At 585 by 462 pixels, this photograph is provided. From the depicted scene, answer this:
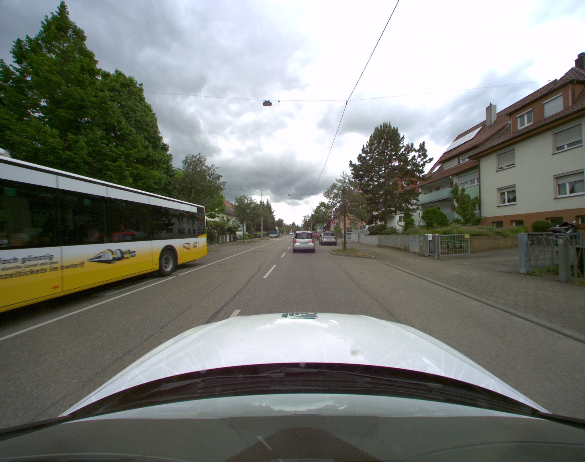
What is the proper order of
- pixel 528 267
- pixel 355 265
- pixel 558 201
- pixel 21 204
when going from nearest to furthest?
pixel 21 204 → pixel 528 267 → pixel 355 265 → pixel 558 201

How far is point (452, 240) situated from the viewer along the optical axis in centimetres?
1246

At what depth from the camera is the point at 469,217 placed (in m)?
19.8

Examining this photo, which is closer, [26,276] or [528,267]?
[26,276]

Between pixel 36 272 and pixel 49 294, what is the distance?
19.2 inches

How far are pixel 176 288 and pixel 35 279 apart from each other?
8.87 feet

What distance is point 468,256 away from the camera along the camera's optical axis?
36.8 ft

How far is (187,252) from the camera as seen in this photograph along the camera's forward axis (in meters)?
9.16

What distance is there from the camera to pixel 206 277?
776 centimetres

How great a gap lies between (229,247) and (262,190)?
1010 inches

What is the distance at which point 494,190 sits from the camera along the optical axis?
1846 cm

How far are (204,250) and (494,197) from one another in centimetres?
2289

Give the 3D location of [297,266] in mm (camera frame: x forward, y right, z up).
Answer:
(9549, 23, -1603)

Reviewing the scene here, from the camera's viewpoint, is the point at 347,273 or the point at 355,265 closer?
the point at 347,273

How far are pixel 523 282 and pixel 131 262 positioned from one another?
1081cm

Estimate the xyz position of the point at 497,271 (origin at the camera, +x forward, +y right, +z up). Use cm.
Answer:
(744, 683, -139)

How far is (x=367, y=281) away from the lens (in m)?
6.82

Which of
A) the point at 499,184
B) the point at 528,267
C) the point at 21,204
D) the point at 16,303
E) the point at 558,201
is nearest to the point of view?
the point at 16,303

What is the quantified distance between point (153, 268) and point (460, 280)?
9.53m

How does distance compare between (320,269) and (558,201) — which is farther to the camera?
(558,201)

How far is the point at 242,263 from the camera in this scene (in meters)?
10.8

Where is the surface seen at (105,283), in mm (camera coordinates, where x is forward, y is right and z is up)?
(5356, -4667, -1310)

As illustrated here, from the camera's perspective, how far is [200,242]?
10.4 m
